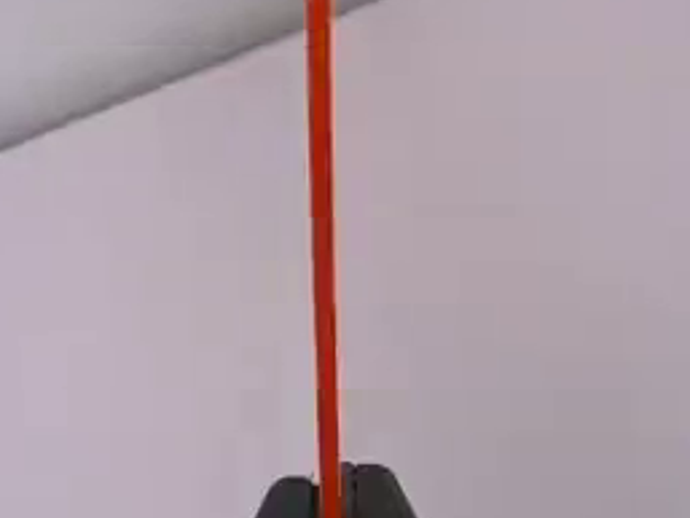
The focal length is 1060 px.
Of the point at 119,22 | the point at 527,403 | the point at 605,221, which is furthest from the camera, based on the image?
the point at 119,22

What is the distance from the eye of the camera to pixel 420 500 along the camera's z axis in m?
0.347

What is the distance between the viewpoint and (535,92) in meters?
0.422

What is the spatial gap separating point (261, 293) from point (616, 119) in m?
0.154

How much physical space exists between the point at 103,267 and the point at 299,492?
324 millimetres

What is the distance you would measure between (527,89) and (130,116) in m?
0.164

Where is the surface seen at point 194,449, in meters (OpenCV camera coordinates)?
(-0.051, 0.063, 0.362)

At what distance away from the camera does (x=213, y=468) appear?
1.174 feet

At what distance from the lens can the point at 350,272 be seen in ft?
1.276

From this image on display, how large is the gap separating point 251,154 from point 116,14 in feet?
0.260

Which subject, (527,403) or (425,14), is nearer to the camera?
(527,403)

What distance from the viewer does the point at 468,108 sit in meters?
0.422

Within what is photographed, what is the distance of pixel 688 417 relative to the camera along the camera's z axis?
0.352 metres

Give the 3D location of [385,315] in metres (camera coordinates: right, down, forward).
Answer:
(0.014, 0.019, 0.380)

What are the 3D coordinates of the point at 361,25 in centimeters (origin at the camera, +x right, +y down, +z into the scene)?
(0.7, -10.1, 44.7)

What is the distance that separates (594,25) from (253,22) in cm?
14.6

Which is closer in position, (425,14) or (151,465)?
(151,465)

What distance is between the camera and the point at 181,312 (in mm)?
387

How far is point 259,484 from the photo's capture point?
0.354 metres

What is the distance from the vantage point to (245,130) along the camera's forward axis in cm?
42.6

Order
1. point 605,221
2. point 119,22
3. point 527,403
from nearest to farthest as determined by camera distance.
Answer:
point 527,403 < point 605,221 < point 119,22

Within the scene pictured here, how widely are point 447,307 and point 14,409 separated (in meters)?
0.156
